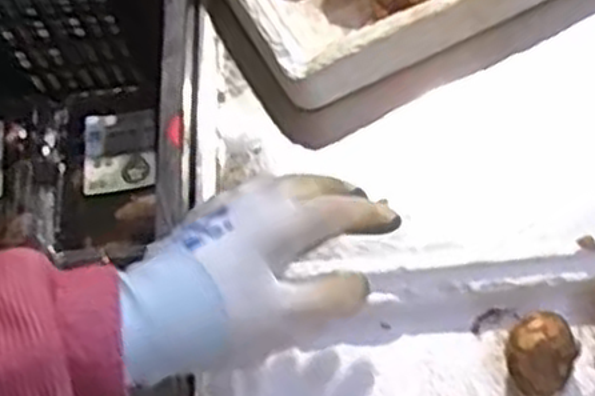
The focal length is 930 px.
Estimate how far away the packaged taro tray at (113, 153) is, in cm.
80.4
